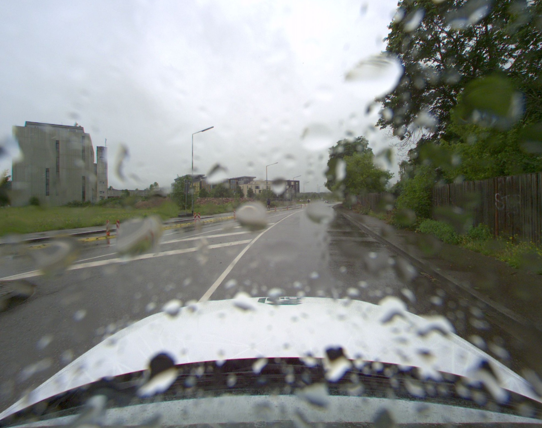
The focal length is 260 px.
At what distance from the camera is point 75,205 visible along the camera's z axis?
79603 mm

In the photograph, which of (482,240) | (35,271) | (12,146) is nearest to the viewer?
(35,271)

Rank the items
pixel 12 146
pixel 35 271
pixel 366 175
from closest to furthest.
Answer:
pixel 35 271, pixel 366 175, pixel 12 146

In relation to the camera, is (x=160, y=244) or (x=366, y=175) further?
(x=366, y=175)

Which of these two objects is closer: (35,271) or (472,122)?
(35,271)

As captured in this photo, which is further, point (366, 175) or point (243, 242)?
point (366, 175)

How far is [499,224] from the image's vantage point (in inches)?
288

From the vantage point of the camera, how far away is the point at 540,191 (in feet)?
19.1

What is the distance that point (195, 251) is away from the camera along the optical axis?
8046 millimetres

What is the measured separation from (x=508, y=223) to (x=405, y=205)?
5.85m

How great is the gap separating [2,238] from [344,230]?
1596 cm

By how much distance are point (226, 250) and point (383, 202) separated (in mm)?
15605

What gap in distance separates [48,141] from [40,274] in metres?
98.7

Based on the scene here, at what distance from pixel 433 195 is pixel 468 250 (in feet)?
16.0

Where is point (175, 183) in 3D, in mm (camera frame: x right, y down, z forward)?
(-13934, -4390, 38718)

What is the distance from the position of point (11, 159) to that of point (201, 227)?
294ft

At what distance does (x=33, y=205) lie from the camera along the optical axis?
74.5 metres

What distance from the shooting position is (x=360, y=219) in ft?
60.6

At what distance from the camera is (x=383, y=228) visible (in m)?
12.8

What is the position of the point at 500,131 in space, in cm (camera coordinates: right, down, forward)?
(848, -302, 943)

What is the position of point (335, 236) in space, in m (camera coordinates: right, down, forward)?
(2.71, 0.90, 11.00)

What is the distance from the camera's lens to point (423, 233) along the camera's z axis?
10.6 m

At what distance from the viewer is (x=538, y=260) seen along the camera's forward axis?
5.16m
